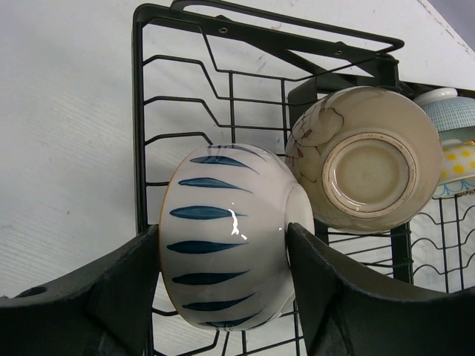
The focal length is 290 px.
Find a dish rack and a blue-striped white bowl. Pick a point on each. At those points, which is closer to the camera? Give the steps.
Dish rack: at (299, 92), depth ~ 29.7 cm
Blue-striped white bowl: at (233, 199), depth ~ 13.0 cm
Compare the depths: 13.0 < 29.7
Closer: blue-striped white bowl
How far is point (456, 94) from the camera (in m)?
0.344
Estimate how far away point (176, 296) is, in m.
0.134
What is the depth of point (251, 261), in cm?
12.7
